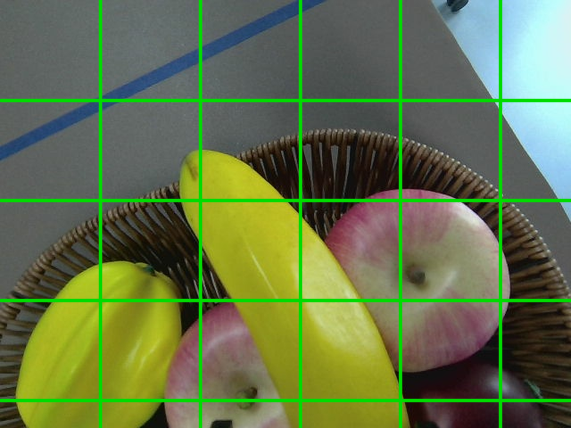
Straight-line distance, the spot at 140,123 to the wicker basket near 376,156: 0.165m.
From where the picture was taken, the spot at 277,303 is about 0.149m away.
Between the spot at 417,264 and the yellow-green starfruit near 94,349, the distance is 0.147m.
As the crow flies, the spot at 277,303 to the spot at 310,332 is 0.016m.
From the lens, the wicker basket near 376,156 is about 0.222m away.
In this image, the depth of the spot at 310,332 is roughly 0.140m.
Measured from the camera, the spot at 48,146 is 0.290m away.
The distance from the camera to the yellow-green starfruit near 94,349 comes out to 0.186m.
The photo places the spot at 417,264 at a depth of 0.168m.
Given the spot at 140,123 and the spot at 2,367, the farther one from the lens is the spot at 140,123.
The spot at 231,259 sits 0.166m from the camera.
